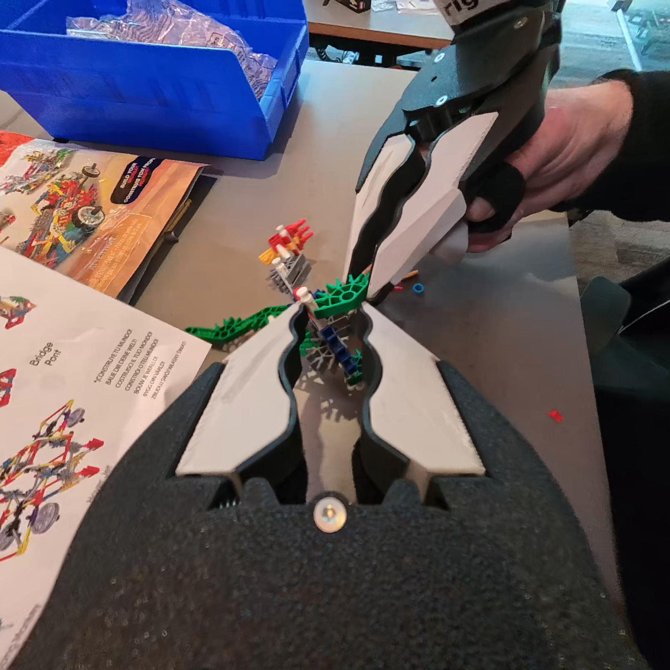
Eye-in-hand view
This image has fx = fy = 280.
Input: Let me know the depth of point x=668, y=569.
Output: 16.9cm
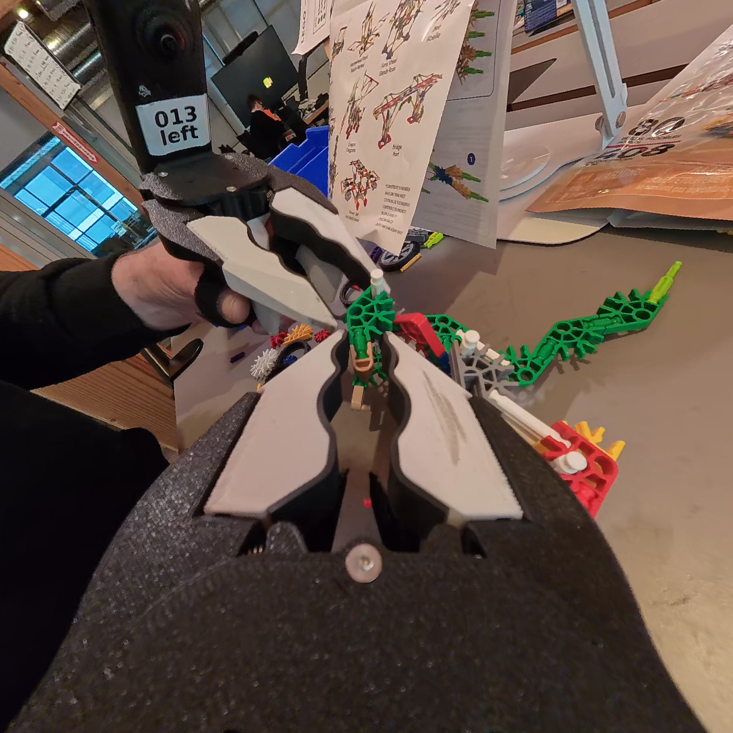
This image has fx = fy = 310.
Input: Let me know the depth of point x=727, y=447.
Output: 12.5cm
